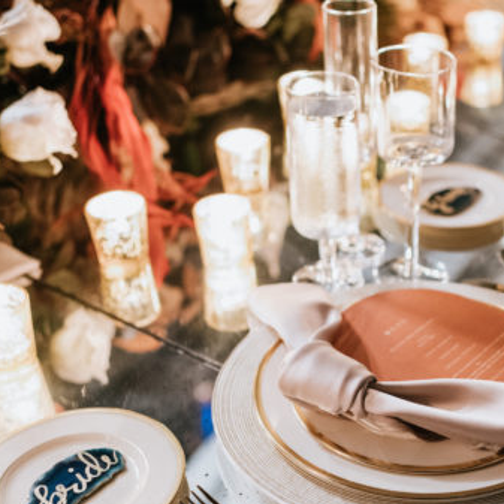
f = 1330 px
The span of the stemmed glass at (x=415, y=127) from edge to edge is 2.6 in.
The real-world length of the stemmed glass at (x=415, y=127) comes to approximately 8.1 in.
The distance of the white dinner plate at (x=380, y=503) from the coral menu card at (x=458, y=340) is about 7.9 in.
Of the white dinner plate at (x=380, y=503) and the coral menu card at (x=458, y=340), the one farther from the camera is the coral menu card.
